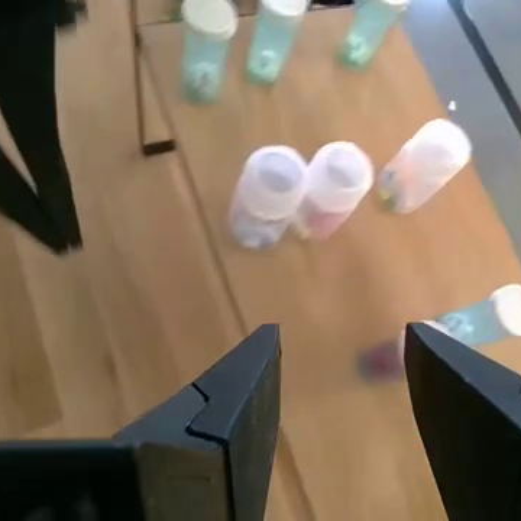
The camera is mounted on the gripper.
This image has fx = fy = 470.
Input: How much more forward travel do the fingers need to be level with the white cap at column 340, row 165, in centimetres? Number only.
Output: 13.7
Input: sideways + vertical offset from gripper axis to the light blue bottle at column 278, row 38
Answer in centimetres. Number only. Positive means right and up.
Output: [-2.7, 8.2]
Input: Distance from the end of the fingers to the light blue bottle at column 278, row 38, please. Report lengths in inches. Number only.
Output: 8.7
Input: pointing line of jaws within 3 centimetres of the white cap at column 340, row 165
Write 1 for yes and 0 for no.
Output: 1
